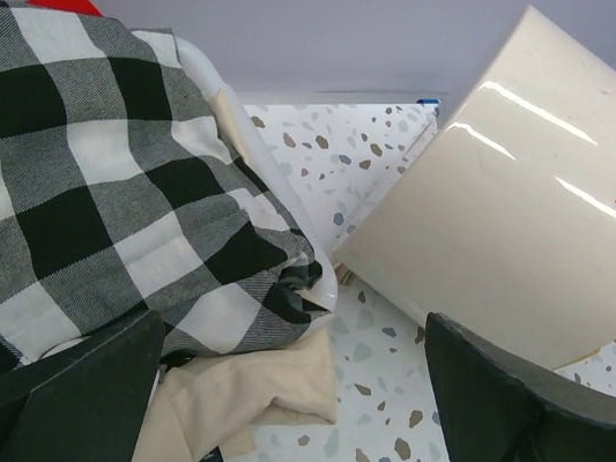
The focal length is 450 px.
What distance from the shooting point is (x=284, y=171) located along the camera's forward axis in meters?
0.480

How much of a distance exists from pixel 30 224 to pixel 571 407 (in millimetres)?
260

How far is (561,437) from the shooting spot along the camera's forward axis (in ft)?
0.217

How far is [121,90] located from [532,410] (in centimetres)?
29.0

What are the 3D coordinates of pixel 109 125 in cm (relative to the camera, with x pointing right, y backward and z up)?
(-12.2, -28.1, 6.5)

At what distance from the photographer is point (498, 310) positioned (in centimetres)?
29.4

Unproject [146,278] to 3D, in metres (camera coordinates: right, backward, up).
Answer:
(-0.091, -0.255, -0.027)

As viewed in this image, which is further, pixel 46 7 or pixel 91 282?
pixel 46 7

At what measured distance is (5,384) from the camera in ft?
0.282

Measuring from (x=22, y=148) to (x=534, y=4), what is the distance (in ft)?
1.931

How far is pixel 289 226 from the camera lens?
307 mm

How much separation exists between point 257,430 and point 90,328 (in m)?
0.170

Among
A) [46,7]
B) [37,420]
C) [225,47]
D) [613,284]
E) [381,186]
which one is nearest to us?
[37,420]

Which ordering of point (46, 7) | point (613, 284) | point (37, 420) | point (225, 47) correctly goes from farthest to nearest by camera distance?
point (225, 47), point (46, 7), point (613, 284), point (37, 420)

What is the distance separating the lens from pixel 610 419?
0.063 metres

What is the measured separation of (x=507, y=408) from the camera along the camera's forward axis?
8.4cm

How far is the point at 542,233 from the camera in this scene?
0.260m

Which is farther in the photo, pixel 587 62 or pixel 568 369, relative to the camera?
pixel 568 369

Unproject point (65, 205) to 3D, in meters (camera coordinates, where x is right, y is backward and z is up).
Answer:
(-0.134, -0.250, 0.014)

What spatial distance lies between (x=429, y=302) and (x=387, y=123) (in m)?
0.311

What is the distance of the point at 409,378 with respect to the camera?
42.0 cm

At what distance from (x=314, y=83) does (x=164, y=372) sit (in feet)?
1.393

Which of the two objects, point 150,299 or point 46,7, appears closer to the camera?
point 150,299
